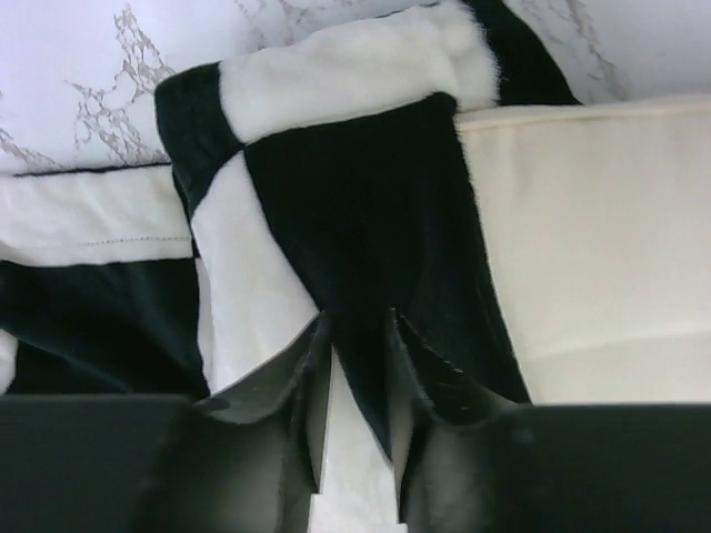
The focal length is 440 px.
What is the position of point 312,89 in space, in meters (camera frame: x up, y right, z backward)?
(0.064, -0.018, -0.155)

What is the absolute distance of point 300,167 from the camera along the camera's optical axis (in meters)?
0.151

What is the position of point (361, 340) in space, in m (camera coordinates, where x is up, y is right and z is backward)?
(-0.024, 0.000, -0.147)

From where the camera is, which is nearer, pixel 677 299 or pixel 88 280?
pixel 677 299

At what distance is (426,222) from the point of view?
151 millimetres

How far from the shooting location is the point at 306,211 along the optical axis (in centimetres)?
14.9

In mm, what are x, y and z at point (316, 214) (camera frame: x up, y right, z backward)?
(18, -16, -148)

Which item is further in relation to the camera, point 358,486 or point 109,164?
point 109,164

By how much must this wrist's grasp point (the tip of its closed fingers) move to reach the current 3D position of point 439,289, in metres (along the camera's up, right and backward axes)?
(0.011, 0.028, -0.002)

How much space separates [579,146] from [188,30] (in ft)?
0.673

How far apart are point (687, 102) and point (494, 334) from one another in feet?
0.367

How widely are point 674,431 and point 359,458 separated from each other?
0.148m

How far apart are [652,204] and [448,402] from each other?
135mm

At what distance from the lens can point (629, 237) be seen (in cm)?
16.1

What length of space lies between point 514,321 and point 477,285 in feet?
0.087

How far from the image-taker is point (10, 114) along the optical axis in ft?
0.822

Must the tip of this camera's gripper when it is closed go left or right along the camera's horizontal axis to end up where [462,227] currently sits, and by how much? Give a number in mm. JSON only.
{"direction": "right", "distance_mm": 37}

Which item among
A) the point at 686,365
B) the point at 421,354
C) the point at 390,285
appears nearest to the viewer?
the point at 421,354

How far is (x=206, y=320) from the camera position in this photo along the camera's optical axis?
0.268 meters

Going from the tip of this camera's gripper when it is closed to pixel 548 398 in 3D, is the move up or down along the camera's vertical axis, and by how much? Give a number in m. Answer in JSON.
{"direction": "down", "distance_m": 0.033}

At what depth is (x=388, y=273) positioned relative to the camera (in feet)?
0.489

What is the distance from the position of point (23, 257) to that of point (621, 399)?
340 millimetres

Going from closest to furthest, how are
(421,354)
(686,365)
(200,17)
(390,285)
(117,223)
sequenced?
(421,354) → (390,285) → (686,365) → (200,17) → (117,223)

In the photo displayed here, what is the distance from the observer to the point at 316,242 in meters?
0.147

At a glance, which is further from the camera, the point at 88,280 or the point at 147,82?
the point at 88,280

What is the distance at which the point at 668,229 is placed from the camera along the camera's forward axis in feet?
0.526

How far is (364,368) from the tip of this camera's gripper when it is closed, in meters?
0.016
